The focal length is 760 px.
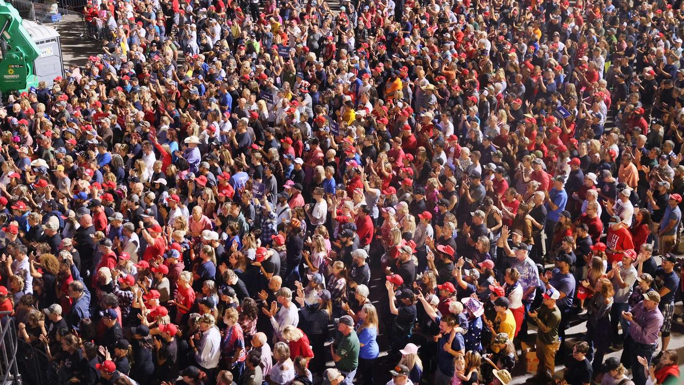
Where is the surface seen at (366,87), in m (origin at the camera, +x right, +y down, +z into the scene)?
(0.50, -2.11, 15.27)

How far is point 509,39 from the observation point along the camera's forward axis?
64.8ft

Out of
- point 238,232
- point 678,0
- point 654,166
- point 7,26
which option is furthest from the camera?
point 678,0

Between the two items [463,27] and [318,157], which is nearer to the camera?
[318,157]

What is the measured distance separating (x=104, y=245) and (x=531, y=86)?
990 cm

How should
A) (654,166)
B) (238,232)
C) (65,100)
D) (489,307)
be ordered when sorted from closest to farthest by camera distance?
(489,307), (238,232), (654,166), (65,100)

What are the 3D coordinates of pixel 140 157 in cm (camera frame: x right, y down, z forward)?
(-340, -59, 1283)

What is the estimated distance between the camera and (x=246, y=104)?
14547mm

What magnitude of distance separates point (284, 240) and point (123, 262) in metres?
1.94

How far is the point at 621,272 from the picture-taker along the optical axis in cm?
871

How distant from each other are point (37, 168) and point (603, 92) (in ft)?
32.6

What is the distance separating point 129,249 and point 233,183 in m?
2.29

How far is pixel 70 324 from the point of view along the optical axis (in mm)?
8430

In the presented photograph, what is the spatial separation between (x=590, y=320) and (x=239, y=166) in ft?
18.4

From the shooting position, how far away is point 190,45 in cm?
1902

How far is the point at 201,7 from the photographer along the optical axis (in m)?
22.0

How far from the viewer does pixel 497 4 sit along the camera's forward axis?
22.5 metres

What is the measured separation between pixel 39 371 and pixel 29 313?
0.69 m

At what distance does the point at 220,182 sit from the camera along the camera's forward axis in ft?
35.9

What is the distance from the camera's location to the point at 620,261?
9.21 metres

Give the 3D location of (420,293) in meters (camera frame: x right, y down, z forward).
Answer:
(0.85, 1.09, 8.20)

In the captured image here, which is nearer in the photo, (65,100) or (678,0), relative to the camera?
(65,100)

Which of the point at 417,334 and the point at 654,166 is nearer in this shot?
the point at 417,334
